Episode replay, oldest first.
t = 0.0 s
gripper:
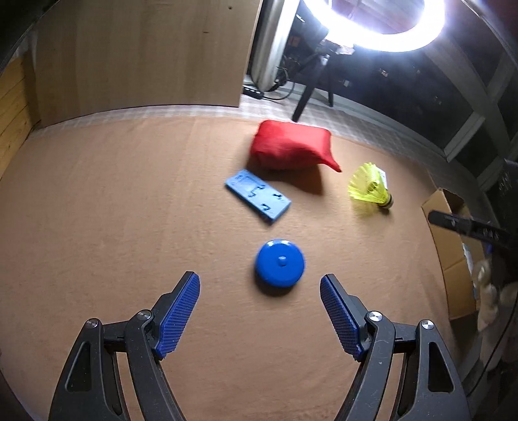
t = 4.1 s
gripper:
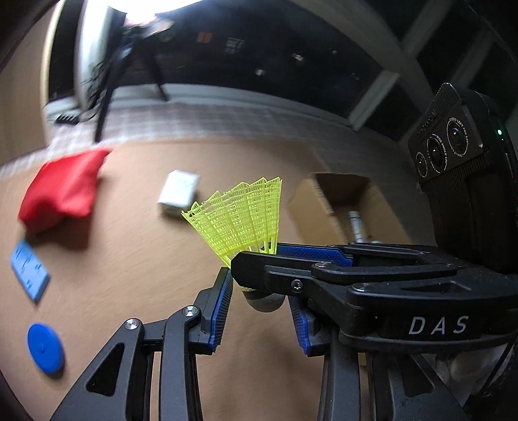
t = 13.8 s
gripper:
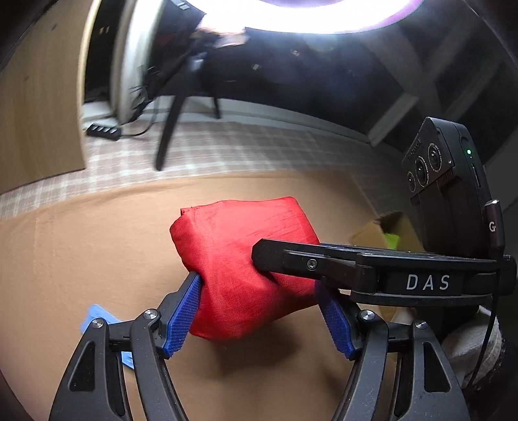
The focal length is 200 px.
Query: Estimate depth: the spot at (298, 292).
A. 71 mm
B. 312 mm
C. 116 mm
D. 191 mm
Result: C
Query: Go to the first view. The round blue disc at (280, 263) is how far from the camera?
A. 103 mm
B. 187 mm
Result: B
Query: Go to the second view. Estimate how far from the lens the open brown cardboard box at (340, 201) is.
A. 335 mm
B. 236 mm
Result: A
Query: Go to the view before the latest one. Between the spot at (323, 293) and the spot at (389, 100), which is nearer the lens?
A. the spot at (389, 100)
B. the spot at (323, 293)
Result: B
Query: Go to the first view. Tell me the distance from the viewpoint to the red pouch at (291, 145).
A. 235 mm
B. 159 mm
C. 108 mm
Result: A
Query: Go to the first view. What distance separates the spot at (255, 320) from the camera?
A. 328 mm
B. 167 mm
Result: B
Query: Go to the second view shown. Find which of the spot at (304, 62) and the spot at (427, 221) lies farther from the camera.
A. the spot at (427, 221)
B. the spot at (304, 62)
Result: A
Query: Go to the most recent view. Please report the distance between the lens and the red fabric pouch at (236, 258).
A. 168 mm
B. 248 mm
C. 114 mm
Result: C
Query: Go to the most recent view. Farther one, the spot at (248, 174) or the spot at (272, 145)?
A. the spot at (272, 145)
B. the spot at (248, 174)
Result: A
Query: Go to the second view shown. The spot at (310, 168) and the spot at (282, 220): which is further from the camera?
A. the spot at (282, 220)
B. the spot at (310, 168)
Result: B
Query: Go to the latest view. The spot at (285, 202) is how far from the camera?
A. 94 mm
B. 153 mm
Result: B
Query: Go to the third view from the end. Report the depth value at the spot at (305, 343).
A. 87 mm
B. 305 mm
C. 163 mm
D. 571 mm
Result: C
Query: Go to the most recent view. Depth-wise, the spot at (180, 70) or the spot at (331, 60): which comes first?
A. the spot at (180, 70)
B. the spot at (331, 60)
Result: A
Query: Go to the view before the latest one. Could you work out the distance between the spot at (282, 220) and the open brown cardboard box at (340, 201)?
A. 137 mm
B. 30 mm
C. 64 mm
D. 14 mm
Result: A
